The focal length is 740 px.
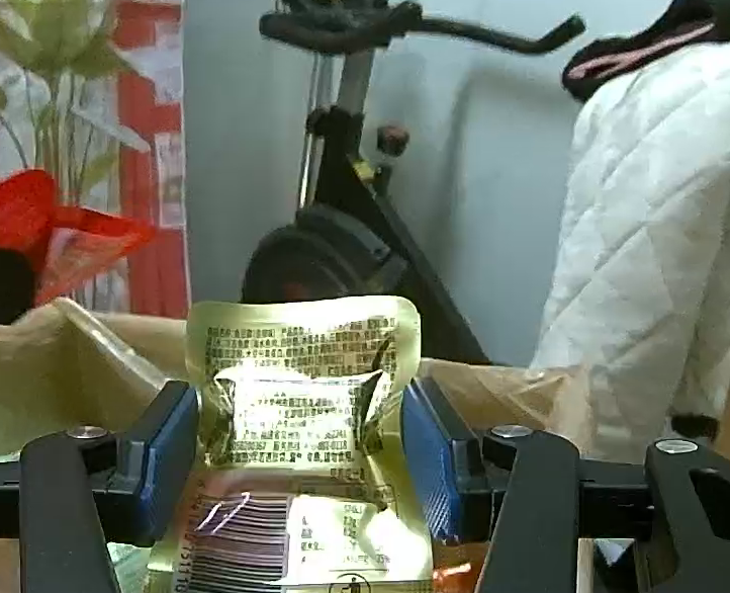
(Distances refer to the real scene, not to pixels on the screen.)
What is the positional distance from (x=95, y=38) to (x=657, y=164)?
30.99 inches

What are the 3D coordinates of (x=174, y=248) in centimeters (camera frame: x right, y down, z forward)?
(-30.3, -7.5, 118.0)

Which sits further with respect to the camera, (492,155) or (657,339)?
(492,155)

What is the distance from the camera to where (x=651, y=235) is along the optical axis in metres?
0.66

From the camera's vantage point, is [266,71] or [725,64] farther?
[266,71]

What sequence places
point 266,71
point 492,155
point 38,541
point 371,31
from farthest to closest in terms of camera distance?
point 266,71
point 492,155
point 371,31
point 38,541

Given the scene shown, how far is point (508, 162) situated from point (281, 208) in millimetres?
561

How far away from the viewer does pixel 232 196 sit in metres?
1.63

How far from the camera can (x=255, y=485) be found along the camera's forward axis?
0.13m

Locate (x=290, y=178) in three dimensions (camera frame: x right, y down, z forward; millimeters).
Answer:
(-167, -265, 1688)

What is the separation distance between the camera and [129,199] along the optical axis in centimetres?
111.3

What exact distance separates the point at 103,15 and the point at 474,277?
32.92 inches

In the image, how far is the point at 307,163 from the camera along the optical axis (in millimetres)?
1632

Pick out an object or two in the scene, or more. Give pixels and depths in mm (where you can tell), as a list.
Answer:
- gold foil packet [300, 427]: 140 mm
- red packet [32, 225]
- green plant [62, 18]: 961 mm

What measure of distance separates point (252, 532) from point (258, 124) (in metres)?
1.57

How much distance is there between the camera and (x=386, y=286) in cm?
122.0

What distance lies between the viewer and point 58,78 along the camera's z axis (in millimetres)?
985

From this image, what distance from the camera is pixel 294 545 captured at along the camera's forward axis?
12.5 centimetres
